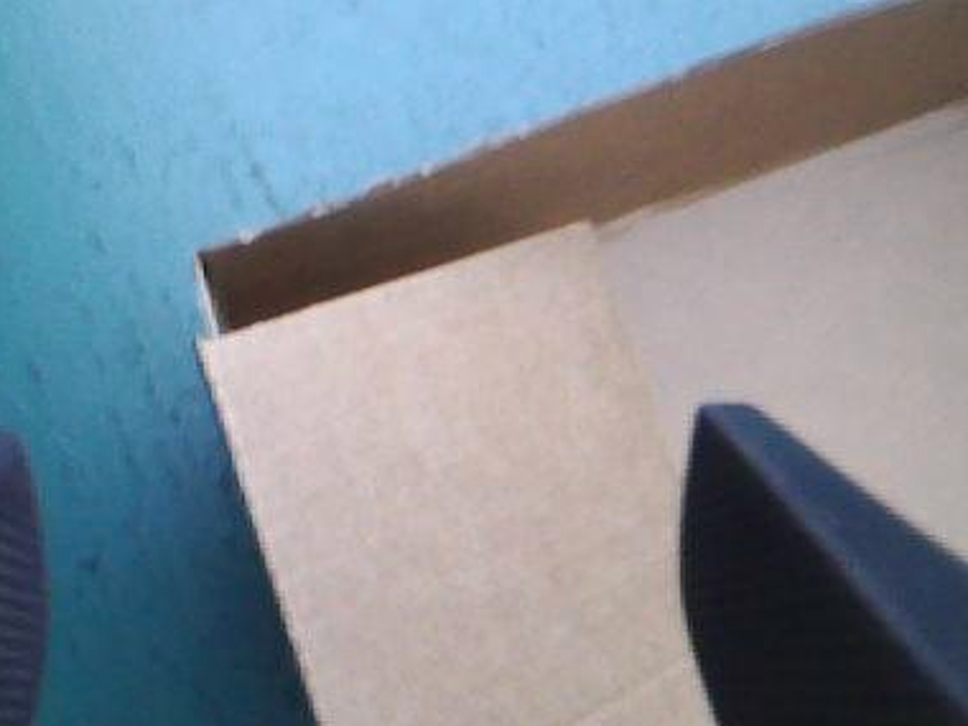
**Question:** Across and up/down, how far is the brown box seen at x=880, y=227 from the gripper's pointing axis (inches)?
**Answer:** 5.6 inches right / 2.4 inches down.

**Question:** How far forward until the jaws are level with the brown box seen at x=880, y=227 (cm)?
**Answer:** ~21.1 centimeters.

